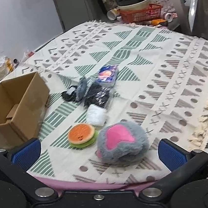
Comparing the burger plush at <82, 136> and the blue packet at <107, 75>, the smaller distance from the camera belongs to the burger plush.
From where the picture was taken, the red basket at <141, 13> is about 75 centimetres away.
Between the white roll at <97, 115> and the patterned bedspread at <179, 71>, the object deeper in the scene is the patterned bedspread.
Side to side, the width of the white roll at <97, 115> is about 5 centimetres.
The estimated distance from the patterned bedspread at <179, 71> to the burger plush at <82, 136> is 33 centimetres.
